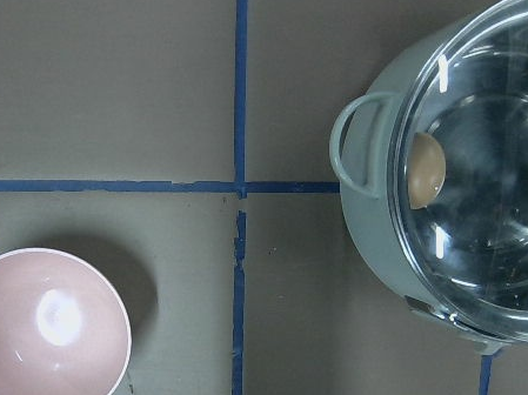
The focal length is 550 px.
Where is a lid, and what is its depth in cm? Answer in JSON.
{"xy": [478, 193], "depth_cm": 46.6}
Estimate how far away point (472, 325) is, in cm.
38.7
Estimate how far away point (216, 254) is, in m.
0.51
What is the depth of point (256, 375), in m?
0.53
